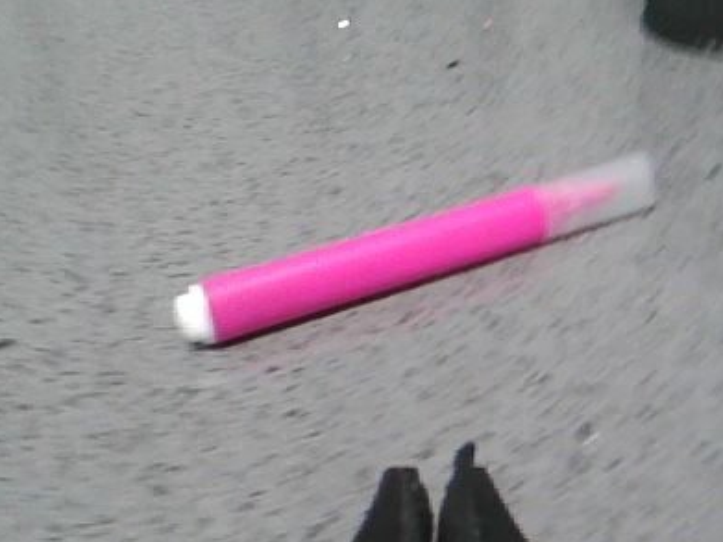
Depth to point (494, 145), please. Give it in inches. Approximately 11.6 inches.
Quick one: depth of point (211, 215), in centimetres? Estimated at 27.8 centimetres.
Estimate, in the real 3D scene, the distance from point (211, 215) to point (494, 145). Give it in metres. 0.093 metres
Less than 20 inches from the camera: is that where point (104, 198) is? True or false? true
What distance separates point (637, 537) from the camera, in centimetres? Roughly 16.1 centimetres from the viewpoint.
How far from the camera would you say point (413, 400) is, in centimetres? Looks like 19.8 centimetres.
